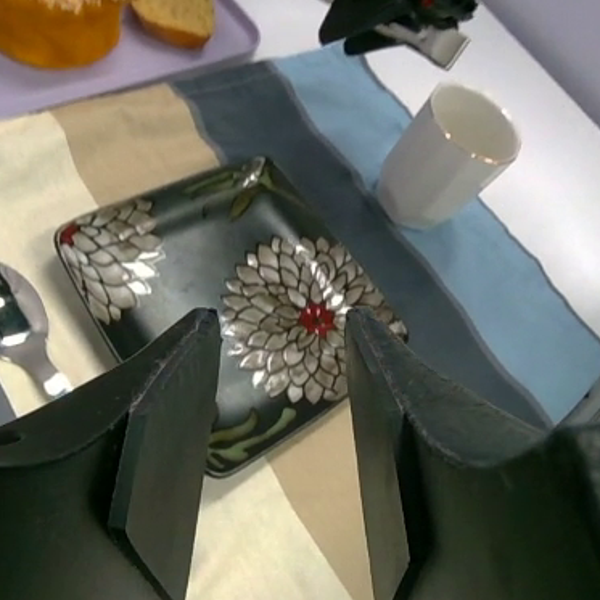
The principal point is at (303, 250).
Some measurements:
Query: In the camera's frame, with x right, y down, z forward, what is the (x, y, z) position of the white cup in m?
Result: 0.108, -0.073, 0.470
